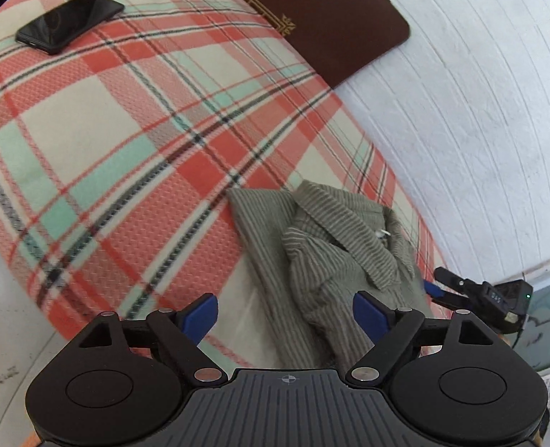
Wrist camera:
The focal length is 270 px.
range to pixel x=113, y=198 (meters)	0.153
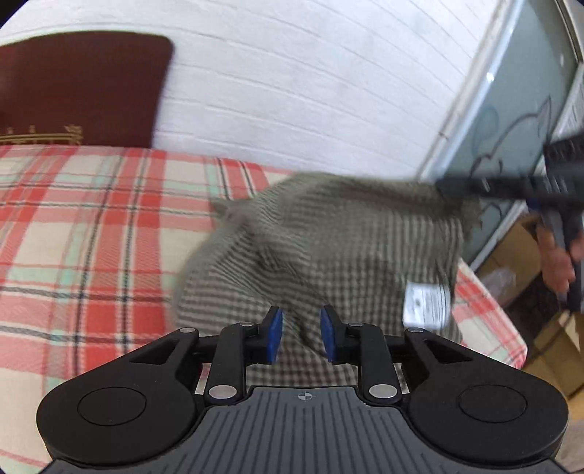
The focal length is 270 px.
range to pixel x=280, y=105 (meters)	0.559
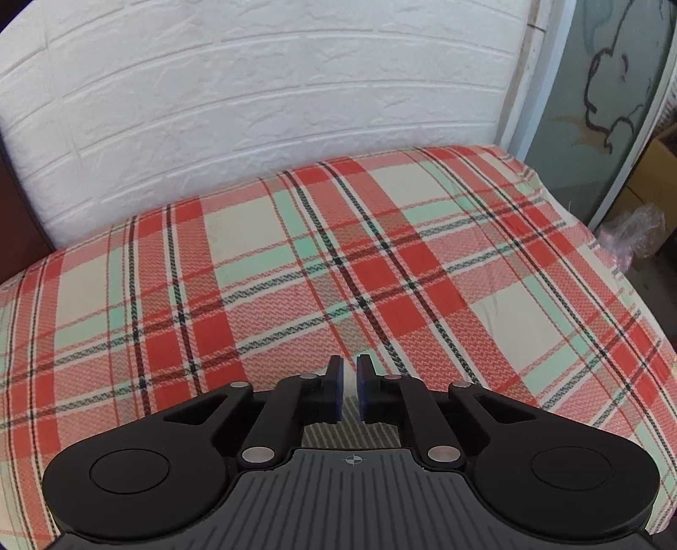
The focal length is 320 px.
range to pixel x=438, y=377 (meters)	0.236
